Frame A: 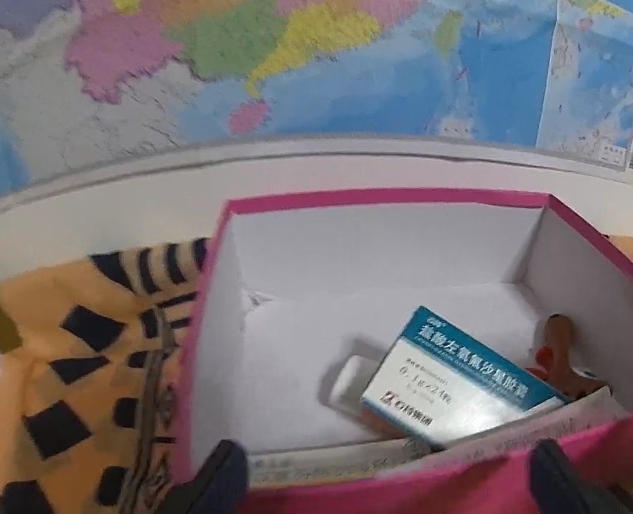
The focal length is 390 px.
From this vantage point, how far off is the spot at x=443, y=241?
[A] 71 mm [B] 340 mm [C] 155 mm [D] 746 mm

[B]

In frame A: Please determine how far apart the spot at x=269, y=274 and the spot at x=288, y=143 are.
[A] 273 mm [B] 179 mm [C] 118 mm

[C]

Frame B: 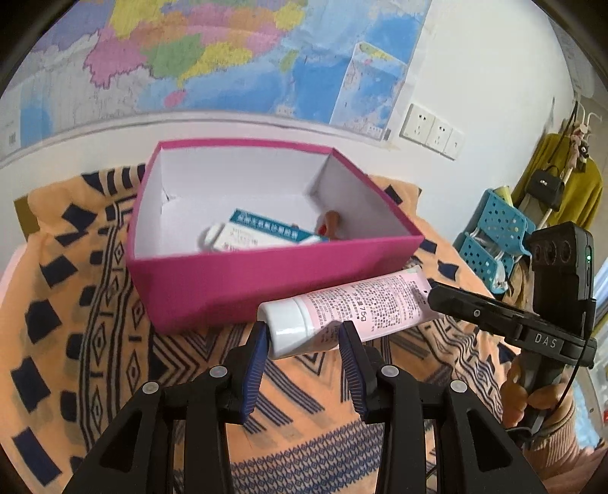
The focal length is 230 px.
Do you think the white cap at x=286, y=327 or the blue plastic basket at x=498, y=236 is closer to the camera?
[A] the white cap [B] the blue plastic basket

[A]

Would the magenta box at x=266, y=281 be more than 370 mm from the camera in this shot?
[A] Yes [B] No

[B]

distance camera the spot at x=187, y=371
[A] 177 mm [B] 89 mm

[A]

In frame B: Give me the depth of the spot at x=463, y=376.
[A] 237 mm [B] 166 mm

[A]

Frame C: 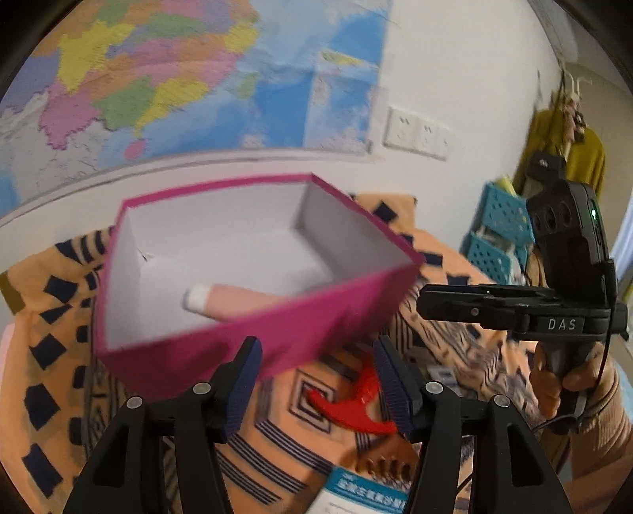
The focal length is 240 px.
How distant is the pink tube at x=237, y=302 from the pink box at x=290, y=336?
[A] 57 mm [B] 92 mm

[B]

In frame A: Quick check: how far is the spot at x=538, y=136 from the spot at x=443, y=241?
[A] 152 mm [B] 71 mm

[A]

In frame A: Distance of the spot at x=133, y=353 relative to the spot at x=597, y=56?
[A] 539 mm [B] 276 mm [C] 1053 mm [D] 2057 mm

[A]

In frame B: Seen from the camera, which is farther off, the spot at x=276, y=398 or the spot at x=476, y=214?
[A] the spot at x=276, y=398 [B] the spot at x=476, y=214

[B]

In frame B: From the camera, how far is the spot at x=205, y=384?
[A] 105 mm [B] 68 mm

[B]

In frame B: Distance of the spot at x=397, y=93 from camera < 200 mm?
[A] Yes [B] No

[B]

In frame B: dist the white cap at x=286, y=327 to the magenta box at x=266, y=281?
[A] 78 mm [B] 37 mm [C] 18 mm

[A]

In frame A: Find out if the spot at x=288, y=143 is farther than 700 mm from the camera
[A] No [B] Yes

[A]

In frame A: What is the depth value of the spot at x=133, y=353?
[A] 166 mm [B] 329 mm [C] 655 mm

[B]

